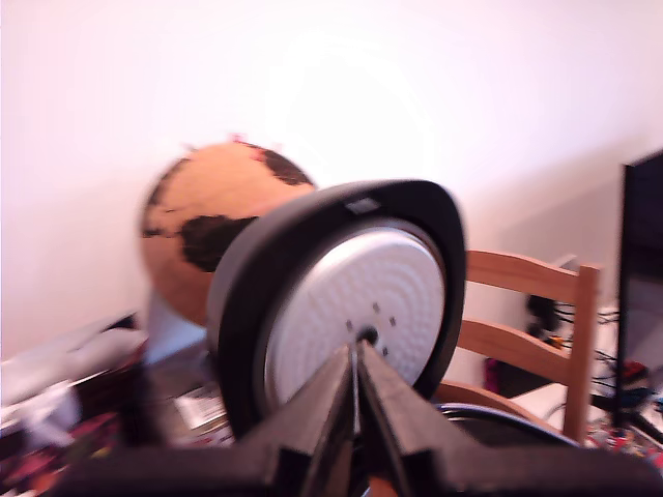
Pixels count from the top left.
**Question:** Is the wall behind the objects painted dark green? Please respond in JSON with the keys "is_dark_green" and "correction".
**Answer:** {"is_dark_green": false, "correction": "The wall is white or very pale, with a slight pinkish tint."}

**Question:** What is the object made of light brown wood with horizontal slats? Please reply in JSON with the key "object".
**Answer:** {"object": "chair"}

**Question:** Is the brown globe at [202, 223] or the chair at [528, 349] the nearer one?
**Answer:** The brown globe.

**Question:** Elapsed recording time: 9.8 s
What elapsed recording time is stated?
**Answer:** 9.8 s

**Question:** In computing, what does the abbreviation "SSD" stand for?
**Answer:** Solid-state drive

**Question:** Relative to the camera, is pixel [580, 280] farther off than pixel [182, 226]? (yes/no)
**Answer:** Yes.

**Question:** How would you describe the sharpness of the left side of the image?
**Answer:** The left side of the image is noticeably blurred.

